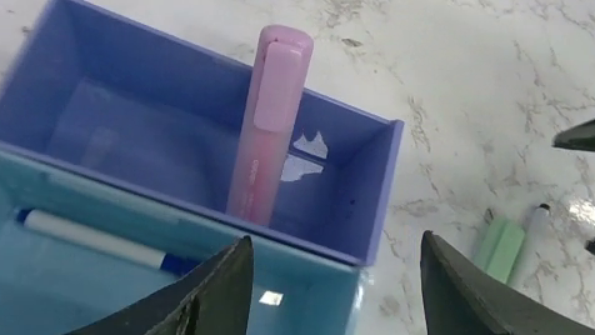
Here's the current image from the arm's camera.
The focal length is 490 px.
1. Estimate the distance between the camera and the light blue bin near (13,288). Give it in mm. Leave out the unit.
234
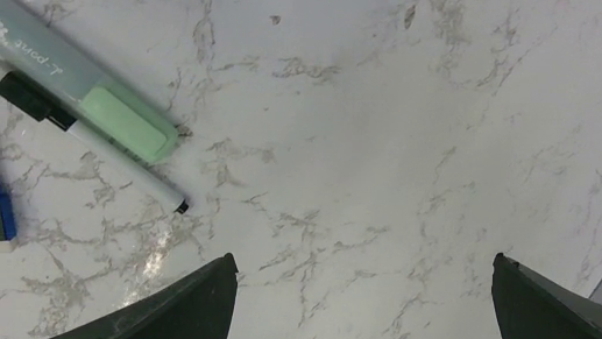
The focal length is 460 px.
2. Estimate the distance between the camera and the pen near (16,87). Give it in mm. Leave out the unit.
213
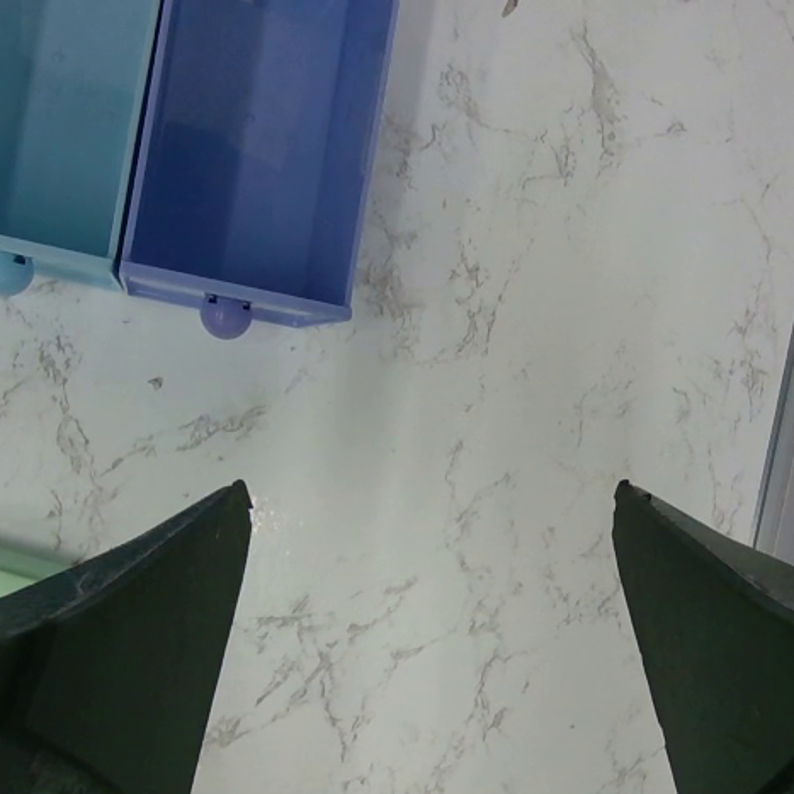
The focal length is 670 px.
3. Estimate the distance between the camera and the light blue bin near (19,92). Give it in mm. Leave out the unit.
251
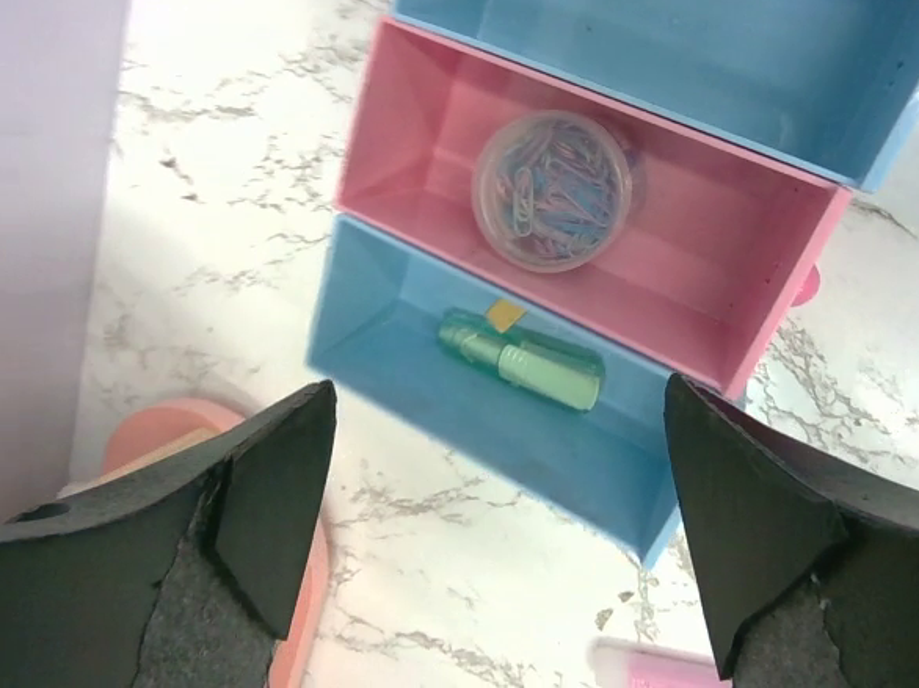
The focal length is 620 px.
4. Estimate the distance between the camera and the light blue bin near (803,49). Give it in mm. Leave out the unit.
231
